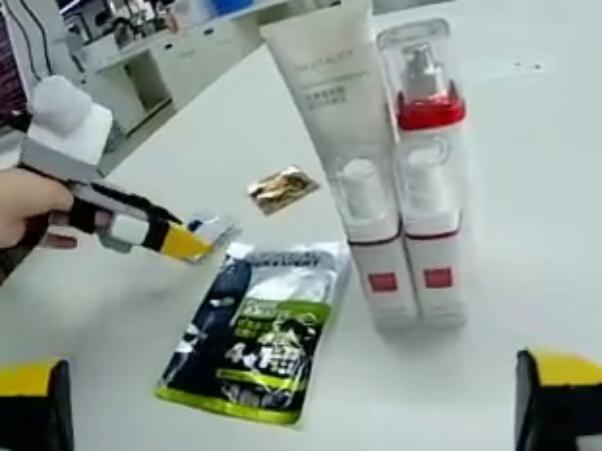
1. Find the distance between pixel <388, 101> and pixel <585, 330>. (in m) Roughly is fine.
0.18 m
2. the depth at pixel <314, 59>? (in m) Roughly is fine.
0.20 m
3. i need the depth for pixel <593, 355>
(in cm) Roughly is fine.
18 cm
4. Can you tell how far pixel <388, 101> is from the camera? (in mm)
210 mm
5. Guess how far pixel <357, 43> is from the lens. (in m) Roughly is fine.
0.19 m
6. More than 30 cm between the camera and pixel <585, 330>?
no
